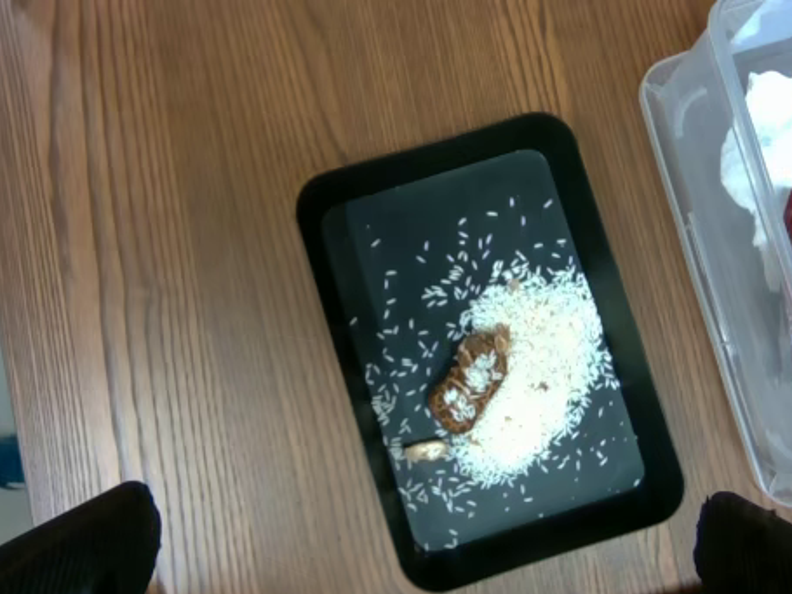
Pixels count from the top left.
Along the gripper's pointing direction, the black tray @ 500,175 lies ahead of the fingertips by 33.1 centimetres.
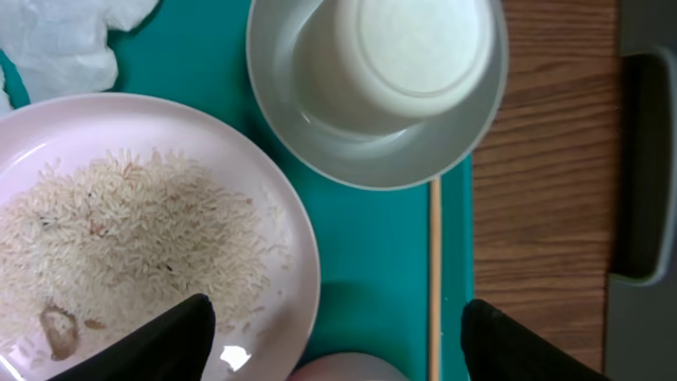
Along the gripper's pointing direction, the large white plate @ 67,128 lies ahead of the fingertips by 8.5 centimetres.
